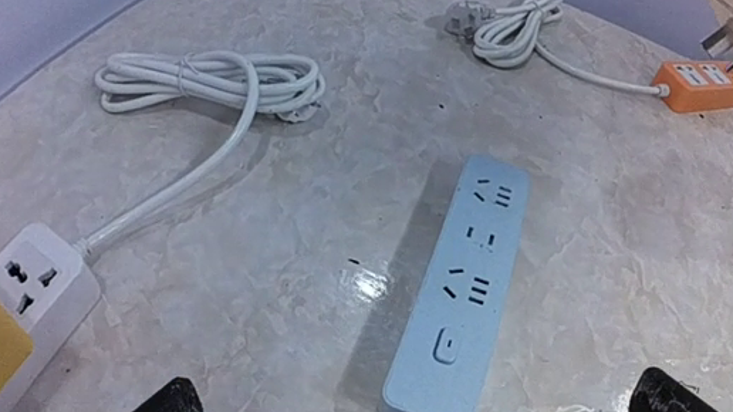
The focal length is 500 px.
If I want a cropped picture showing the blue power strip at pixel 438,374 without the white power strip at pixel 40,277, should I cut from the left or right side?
left
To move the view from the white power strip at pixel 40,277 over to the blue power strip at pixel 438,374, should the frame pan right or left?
right
